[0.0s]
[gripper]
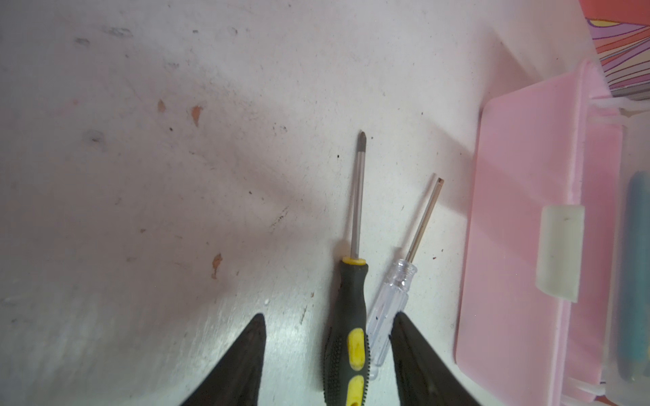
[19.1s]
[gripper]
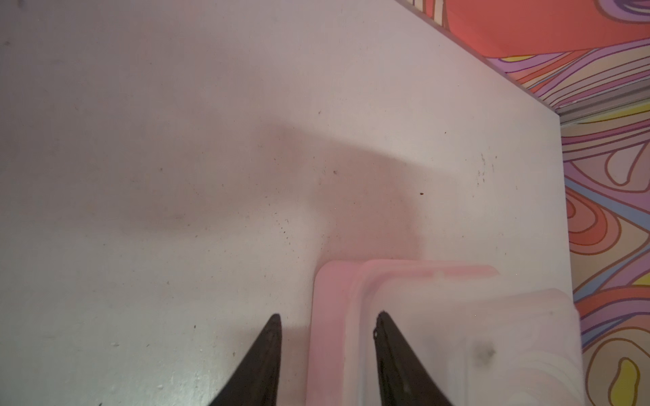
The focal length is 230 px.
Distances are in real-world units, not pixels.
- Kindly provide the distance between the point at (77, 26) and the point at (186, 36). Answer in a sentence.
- As the crow flies, the point at (77, 26) to the point at (186, 36) is 2.4 inches.
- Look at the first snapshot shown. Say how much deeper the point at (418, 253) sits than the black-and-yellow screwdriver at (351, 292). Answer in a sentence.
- How much farther the point at (418, 253) is than the black-and-yellow screwdriver at (351, 292) from the camera: 2.1 inches.
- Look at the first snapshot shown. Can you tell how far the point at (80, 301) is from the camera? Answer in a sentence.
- Along the camera's viewing axis, the point at (80, 301) is 3.3 inches out.
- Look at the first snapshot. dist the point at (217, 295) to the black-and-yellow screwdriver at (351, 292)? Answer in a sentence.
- distance from the point at (217, 295) to the black-and-yellow screwdriver at (351, 292) is roughly 2.8 inches
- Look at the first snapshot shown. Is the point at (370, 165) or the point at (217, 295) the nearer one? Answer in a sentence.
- Comparing the point at (370, 165) with the point at (217, 295), the nearer to the camera is the point at (217, 295).
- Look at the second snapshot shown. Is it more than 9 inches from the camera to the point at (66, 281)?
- no
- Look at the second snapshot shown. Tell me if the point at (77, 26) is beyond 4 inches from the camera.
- yes
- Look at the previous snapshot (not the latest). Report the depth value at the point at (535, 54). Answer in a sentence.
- The range from the camera to the point at (535, 54) is 11.5 inches.
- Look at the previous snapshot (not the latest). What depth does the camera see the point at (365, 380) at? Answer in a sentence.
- Looking through the camera, the point at (365, 380) is about 4.9 inches away.
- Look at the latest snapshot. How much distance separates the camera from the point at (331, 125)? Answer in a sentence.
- The point at (331, 125) is at a depth of 8.9 inches.
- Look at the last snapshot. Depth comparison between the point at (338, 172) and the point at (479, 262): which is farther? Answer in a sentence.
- When the point at (338, 172) and the point at (479, 262) are compared by camera distance, the farther is the point at (479, 262).
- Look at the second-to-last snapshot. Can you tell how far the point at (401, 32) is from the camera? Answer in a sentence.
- Seen from the camera, the point at (401, 32) lies at a depth of 6.4 inches.
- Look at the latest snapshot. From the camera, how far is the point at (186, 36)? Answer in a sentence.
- The distance from the camera to the point at (186, 36) is 6.8 inches.
